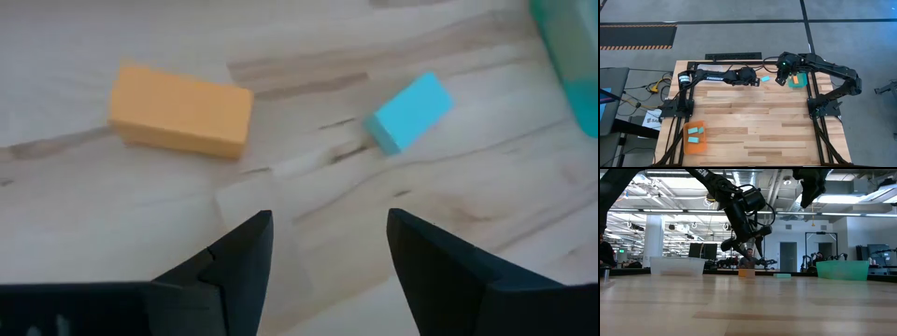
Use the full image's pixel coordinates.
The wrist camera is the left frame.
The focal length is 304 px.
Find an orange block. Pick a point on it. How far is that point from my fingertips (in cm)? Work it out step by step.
Where the fingertips would meet: pixel (330, 224), depth ≈ 11.0 cm
Orange block: pixel (182, 110), depth ≈ 14.0 cm
Forward = object depth - fingertip depth = 14.0 - 11.0 = 3.0 cm
Right of the fingertips ≈ -6.6 cm
Down from the fingertips ≈ -4.7 cm
Total distance = √(forward² + right² + down²) = √(3.0² + (-6.6)² + (-4.7)²) = 8.6 cm
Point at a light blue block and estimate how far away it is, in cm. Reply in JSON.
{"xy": [409, 111], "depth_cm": 19.7}
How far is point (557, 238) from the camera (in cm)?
23.2
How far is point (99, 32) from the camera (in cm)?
16.5
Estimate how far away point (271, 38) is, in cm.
19.5
